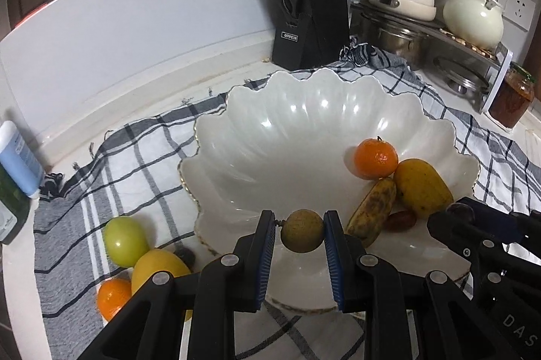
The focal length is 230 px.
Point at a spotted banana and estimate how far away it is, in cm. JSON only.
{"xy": [371, 206], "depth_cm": 19.5}
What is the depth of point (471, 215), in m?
0.117
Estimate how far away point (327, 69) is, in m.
0.292
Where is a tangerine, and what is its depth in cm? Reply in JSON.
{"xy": [376, 159], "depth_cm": 22.5}
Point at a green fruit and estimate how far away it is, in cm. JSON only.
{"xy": [126, 240], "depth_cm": 14.7}
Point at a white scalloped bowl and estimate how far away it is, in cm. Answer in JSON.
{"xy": [294, 113], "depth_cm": 28.6}
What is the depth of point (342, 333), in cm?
14.6
